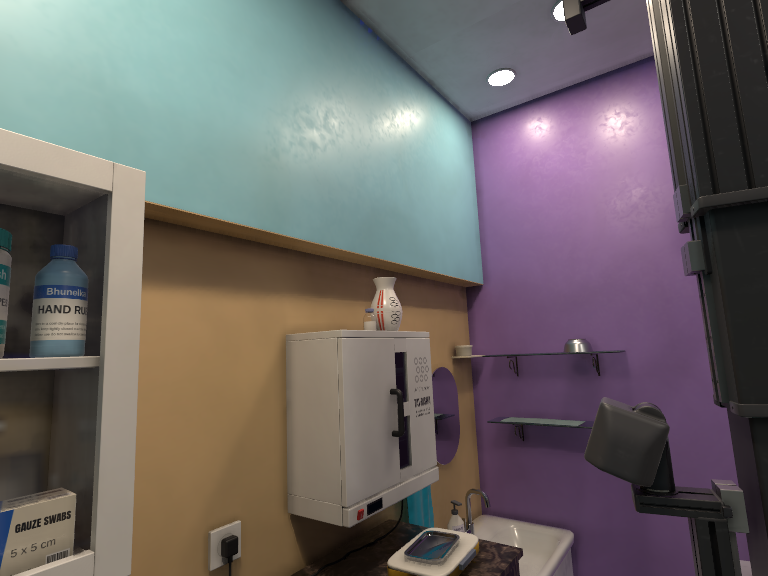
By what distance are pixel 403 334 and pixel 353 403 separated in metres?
0.316

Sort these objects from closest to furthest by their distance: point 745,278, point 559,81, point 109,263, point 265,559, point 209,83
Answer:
1. point 745,278
2. point 109,263
3. point 209,83
4. point 265,559
5. point 559,81

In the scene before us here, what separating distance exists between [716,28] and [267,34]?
106.7cm

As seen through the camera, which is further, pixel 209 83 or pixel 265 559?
pixel 265 559

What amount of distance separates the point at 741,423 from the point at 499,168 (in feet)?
6.157

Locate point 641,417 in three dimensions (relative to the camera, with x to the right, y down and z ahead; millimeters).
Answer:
(358, 180, 612)

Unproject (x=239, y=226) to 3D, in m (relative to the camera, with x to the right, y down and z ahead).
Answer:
(-0.358, -0.152, 1.092)

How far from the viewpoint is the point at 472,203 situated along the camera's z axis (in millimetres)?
2285

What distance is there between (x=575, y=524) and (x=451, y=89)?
2048 millimetres

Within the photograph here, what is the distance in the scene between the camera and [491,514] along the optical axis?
2138mm

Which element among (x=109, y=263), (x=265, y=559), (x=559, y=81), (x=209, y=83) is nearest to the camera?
(x=109, y=263)

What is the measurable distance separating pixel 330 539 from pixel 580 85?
216.7 cm

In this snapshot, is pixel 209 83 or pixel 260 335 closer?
pixel 209 83

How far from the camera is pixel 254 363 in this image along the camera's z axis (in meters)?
1.186

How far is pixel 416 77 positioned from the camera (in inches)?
76.49

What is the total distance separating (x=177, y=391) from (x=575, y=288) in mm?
1694

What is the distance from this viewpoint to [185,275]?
1.056 m

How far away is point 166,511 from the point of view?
3.130 ft

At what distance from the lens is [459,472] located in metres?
2.032

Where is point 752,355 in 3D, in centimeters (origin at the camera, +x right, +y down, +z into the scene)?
(46.2, 8.5, 55.2)

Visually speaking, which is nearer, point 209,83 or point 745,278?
point 745,278

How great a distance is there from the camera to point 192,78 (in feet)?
3.352

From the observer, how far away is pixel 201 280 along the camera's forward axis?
1.088 metres
